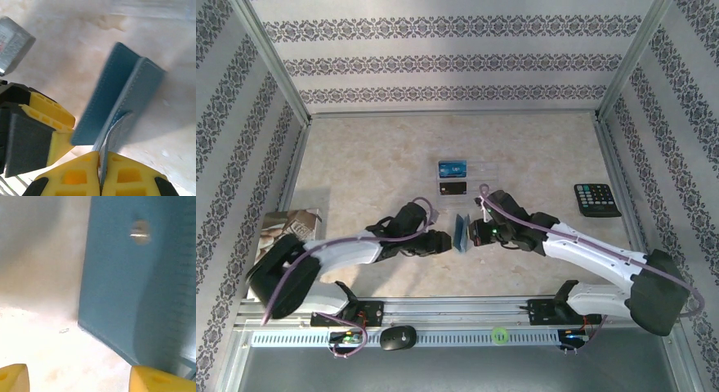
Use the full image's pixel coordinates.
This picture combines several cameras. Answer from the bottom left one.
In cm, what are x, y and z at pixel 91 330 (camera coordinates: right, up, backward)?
(-0.4, -1.9, -13.7)

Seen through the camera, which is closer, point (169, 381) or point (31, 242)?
point (169, 381)

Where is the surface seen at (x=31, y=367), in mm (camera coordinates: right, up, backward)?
(-33, -36, -128)

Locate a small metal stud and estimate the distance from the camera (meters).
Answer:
(139,233), 0.108 meters

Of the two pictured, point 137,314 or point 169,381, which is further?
point 137,314

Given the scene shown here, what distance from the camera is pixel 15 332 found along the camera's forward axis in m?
0.117

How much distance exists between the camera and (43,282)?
0.123 metres

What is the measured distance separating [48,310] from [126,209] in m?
0.061

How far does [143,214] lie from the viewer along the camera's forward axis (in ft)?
0.345

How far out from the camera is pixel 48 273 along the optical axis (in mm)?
124

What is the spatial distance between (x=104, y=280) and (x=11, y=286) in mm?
44

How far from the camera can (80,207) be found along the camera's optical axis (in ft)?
0.427

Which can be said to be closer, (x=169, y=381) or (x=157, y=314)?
(x=169, y=381)

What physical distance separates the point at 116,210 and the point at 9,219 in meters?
0.048

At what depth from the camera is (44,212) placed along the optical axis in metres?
0.115

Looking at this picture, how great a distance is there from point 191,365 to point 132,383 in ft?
0.073

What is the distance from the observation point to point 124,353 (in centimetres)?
11.7

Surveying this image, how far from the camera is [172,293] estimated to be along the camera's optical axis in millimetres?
96
